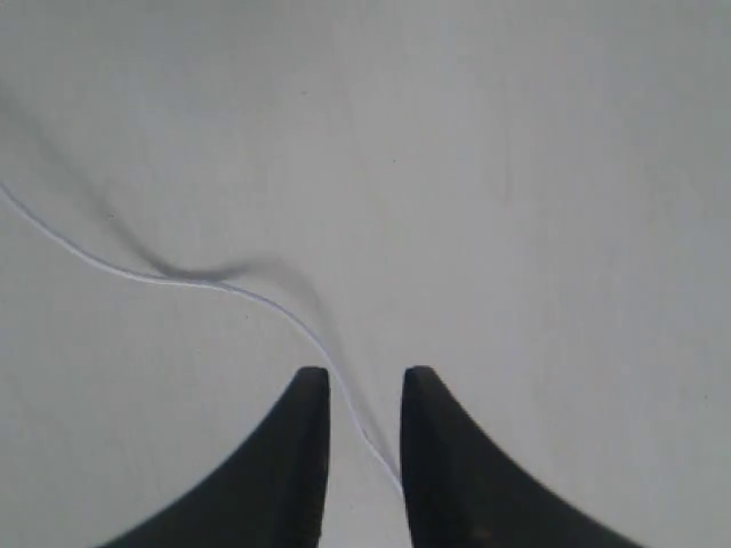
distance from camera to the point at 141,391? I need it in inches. That's 7.1 in.
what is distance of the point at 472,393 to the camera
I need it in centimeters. That's 20.2 cm.
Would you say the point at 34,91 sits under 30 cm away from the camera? Yes
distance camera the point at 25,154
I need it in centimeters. I'd say 16.5 cm.
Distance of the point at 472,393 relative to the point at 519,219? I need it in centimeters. ~6.4 cm
